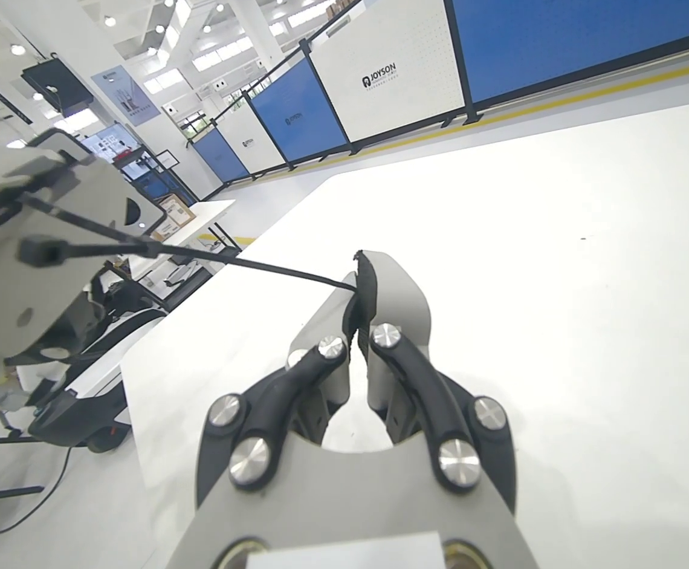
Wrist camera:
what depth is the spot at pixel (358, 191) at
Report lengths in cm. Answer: From where the picture was taken, the spot at pixel (358, 191) is about 51.9 centimetres away.
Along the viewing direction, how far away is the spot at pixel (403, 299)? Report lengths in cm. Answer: The camera sees the spot at pixel (403, 299) at a depth of 10.2 centimetres.
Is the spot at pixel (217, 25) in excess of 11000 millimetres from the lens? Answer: No.
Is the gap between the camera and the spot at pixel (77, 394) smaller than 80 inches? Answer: Yes.
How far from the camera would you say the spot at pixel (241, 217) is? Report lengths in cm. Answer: The distance from the camera to the spot at pixel (241, 217) is 328.9 centimetres.
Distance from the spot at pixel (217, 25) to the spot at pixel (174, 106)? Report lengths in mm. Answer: The actual distance between the spot at pixel (174, 106) and the spot at pixel (217, 25) is close to 1550 millimetres.
